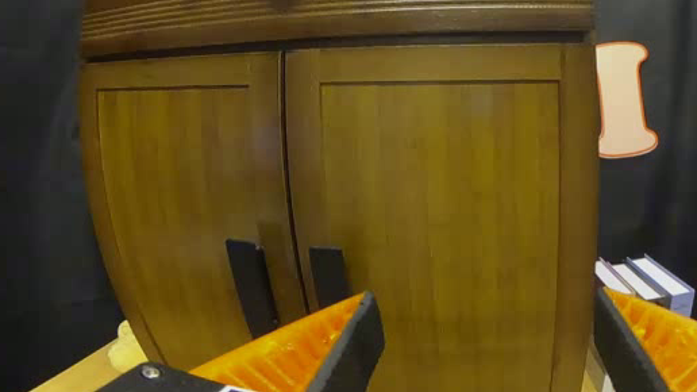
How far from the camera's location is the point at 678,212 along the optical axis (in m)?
0.836

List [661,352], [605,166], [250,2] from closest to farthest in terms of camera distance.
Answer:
[661,352] < [250,2] < [605,166]

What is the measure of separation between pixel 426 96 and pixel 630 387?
0.933 ft

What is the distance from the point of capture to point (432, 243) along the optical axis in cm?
36.6

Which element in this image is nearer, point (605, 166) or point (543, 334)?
point (543, 334)

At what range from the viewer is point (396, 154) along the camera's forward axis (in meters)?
0.350

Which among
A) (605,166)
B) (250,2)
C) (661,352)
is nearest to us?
(661,352)

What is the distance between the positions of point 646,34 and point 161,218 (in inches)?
40.23

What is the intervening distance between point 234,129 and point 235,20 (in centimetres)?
10.7

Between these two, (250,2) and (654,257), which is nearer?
(250,2)

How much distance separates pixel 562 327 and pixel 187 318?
39.4cm

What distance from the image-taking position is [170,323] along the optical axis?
1.546 feet

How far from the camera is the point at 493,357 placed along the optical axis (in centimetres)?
39.2

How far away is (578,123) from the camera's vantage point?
0.306 metres

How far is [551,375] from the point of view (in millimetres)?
387

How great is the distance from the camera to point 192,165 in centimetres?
40.3

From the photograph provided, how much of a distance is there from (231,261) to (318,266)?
8.0cm

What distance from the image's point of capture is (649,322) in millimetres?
107

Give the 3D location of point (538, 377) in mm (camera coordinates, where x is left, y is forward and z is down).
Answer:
(-175, 392, 228)

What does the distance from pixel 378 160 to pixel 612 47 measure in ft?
2.517

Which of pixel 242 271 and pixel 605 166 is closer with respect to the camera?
pixel 242 271

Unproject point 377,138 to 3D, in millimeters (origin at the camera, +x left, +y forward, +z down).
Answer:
(-23, 351, -53)

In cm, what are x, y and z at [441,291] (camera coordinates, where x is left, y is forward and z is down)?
(-7.7, 37.9, 9.9)
